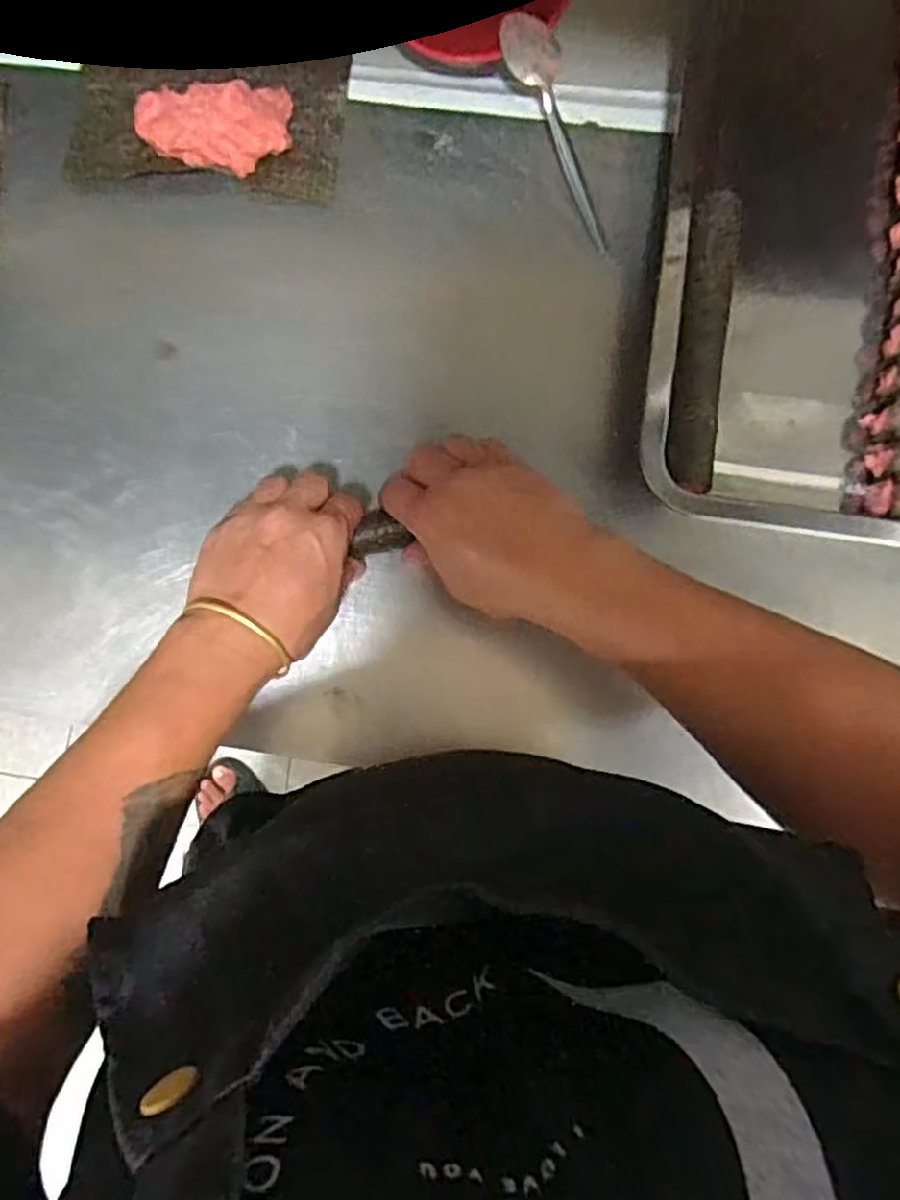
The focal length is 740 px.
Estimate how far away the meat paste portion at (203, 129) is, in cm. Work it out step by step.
Edges: (132, 110), (291, 139)
Actual span ≈ 11.6 cm
Apparent span = √((291 − 132)² + (139 − 110)²) = 162 px
Depth = focal length × actual span ÷ apparent span = 740 × 11.6 ÷ 162 = 53.0 cm
